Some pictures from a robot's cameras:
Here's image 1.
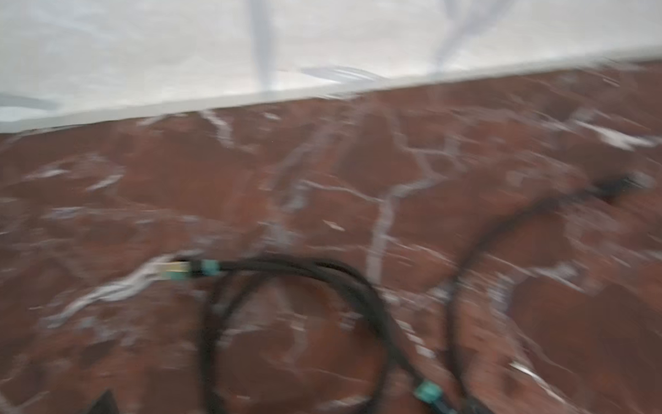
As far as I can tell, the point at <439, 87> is 43.0 cm from the camera.
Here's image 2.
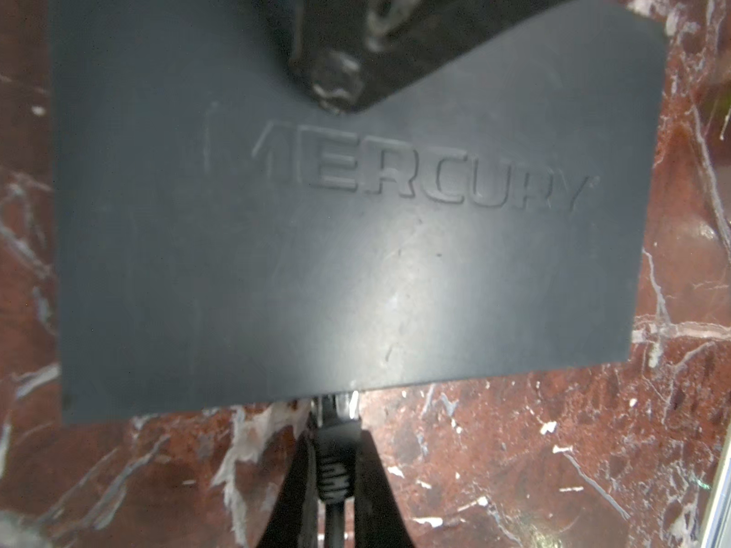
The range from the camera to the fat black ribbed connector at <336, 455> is 8.2 cm.
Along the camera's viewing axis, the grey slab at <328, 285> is 7.3 cm out.
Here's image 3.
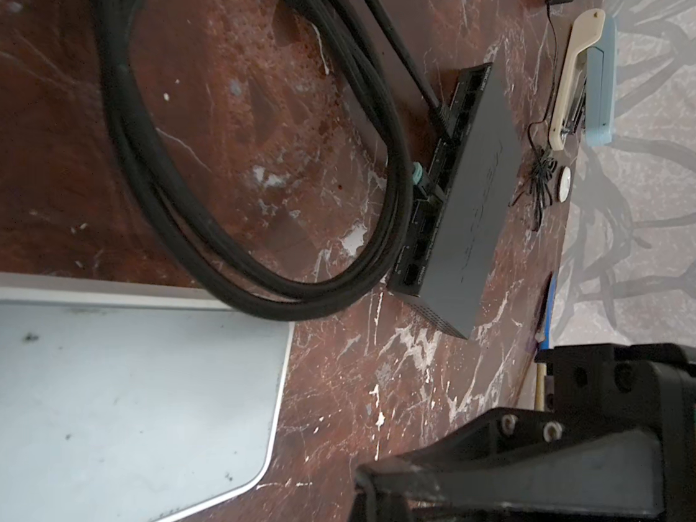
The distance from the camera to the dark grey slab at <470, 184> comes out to 27.8 cm.
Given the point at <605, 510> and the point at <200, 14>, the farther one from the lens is the point at <200, 14>.
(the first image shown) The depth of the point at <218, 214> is 32.3 cm.
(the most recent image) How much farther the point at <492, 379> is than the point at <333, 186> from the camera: 25.6 cm.
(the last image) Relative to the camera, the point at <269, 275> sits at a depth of 13.3 cm.
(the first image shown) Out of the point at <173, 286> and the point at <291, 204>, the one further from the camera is the point at <291, 204>.
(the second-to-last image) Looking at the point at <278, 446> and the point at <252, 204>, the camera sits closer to the point at <252, 204>.
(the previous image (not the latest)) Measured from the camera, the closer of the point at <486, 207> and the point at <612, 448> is the point at <486, 207>.
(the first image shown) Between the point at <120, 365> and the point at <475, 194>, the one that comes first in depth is the point at <120, 365>.
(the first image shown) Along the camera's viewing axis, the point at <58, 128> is 37.7 cm out.
